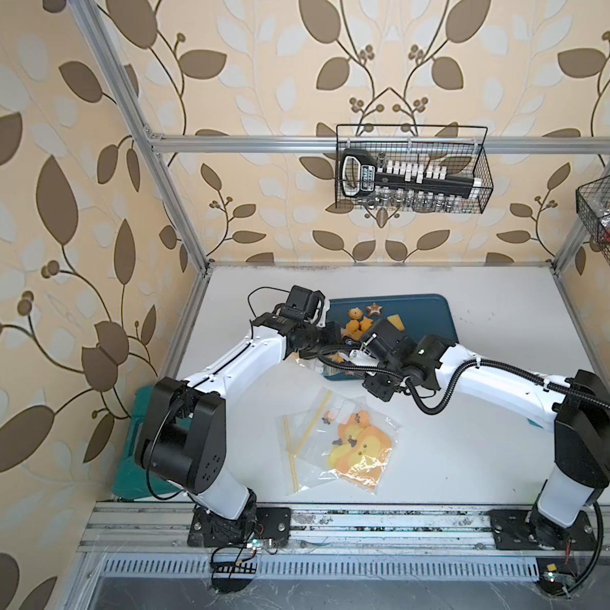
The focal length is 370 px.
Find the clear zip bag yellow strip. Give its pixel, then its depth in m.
(309, 433), 0.885 m
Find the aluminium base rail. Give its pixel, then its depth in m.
(111, 530), 0.765 m
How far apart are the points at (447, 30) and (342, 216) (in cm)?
52.4
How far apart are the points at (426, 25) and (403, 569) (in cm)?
107.3
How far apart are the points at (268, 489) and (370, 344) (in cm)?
44.9
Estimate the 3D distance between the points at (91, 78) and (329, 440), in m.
0.941
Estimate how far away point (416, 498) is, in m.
0.793
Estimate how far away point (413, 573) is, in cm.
71.0
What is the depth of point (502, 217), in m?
1.127
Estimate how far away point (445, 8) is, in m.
0.739
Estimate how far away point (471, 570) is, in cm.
71.1
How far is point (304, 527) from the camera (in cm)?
76.3
